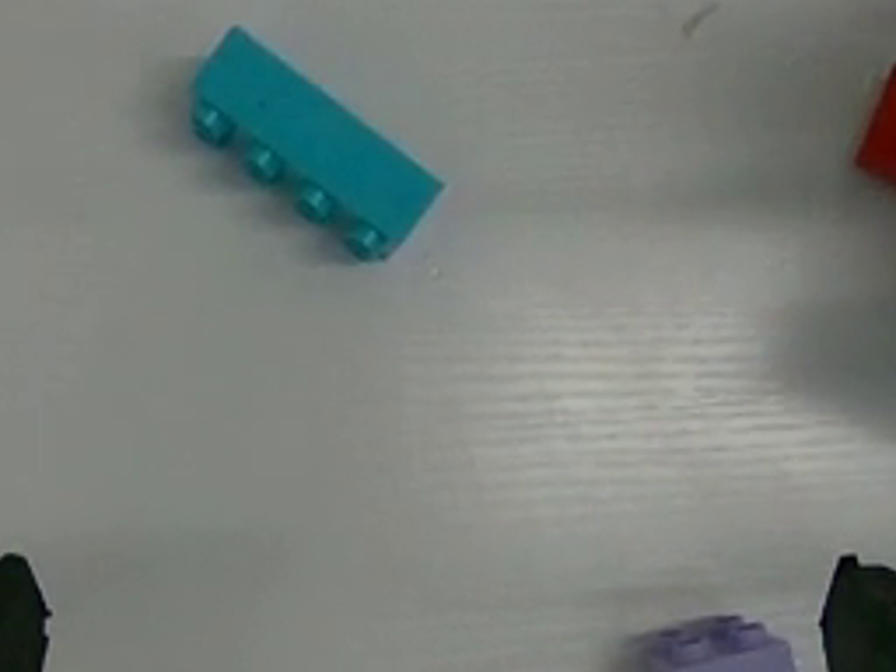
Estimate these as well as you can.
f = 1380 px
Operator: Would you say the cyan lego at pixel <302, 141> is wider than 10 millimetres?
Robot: Yes.
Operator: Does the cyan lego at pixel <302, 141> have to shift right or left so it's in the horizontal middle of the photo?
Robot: Right.
